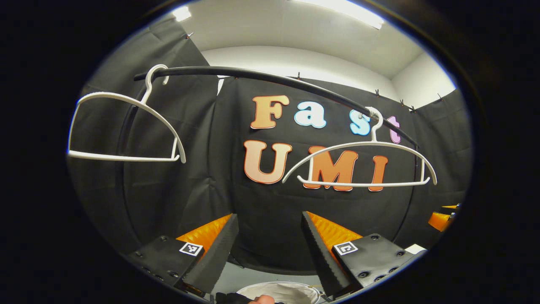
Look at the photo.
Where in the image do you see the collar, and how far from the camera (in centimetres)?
not found
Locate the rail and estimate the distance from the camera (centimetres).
(271, 75), 17.6 cm
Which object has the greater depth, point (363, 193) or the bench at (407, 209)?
bench not found
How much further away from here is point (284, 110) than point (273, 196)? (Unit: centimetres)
12.2
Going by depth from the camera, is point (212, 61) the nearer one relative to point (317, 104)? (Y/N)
N
